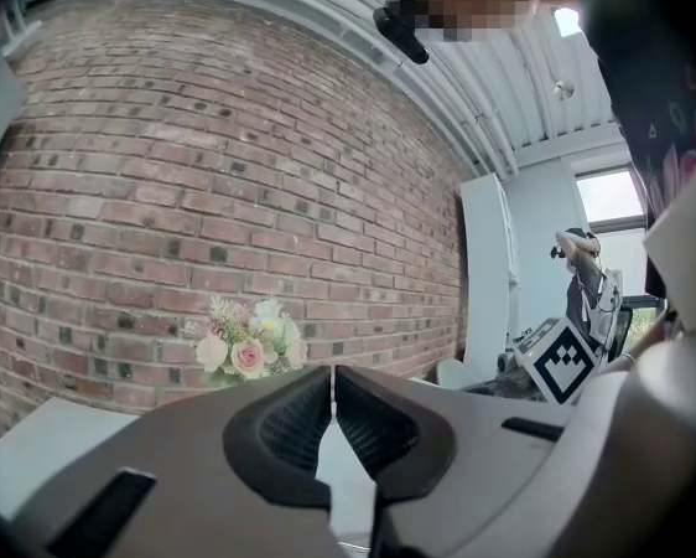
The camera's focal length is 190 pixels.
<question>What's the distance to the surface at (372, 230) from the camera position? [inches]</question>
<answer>27.6 inches</answer>
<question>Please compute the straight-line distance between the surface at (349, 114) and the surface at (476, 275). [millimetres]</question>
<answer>1179 millimetres</answer>
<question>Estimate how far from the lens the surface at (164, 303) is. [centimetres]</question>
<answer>30.4 centimetres</answer>
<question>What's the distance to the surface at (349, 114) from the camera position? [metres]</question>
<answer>0.678 metres</answer>
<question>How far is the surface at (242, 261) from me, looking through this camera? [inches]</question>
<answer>16.5 inches</answer>
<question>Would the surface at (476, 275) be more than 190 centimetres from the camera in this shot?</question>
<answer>no</answer>
